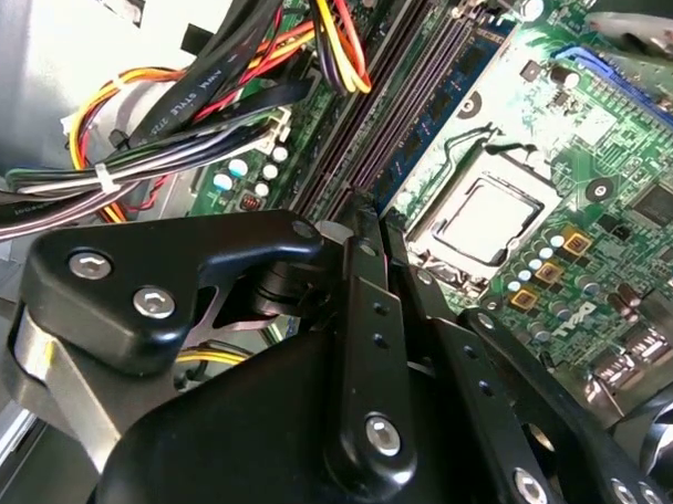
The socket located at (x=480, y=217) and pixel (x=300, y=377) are 14 cm apart.
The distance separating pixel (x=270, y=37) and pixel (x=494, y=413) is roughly 10 cm.
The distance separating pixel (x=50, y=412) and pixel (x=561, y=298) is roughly 22 cm.
